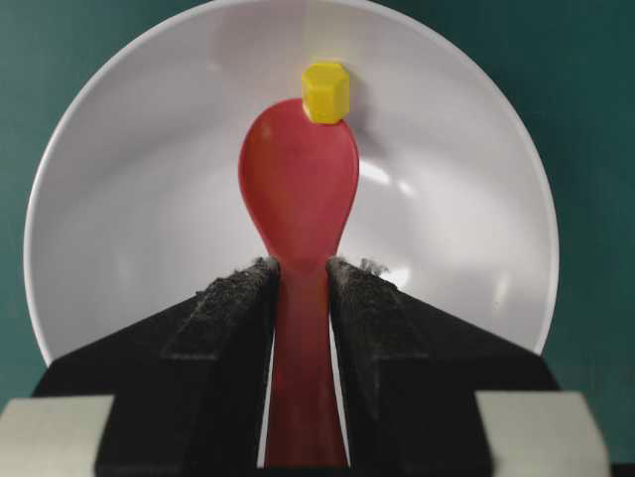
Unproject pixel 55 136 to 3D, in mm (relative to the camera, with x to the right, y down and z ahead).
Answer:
(-79, -34, 196)

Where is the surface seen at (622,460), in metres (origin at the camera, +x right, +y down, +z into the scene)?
(0.127, 0.087, 0.265)

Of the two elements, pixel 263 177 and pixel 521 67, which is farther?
pixel 521 67

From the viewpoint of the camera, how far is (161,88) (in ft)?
0.690

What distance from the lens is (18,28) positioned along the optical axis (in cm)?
24.8

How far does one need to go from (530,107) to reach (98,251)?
0.172m

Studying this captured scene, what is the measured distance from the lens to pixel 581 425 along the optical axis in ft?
0.240

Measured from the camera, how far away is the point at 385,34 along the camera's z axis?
0.658ft

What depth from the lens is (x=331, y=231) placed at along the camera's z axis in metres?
0.177

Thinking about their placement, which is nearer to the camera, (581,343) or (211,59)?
(211,59)

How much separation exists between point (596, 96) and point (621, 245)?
6.0 cm

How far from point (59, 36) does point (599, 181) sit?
8.65 inches

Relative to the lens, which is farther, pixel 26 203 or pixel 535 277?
pixel 26 203

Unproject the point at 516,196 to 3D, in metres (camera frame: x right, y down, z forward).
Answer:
(0.065, -0.016, 0.206)

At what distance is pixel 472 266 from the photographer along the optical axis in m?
0.226

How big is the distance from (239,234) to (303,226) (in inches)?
2.71

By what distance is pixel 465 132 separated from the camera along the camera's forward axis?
0.702 feet

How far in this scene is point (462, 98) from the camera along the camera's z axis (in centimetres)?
20.5

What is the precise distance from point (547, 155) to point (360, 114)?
0.262ft

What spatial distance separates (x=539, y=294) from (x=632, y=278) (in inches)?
3.35

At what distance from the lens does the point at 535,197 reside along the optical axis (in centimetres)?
19.7
